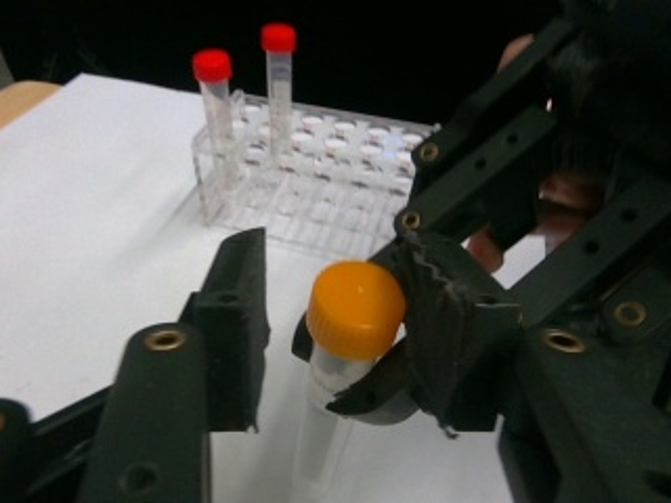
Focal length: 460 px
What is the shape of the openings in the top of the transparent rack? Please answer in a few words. Round
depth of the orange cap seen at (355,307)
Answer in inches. Approximately 3.9 inches.
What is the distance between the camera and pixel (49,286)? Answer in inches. Estimated at 11.4 inches.
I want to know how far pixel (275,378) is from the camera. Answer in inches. The camera is 10.2 inches from pixel (275,378).
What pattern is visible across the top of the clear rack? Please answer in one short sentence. The top of the rack has a regular grid of round holes.
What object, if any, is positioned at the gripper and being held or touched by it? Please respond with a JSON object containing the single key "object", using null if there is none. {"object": "clear tube with an orange cap"}
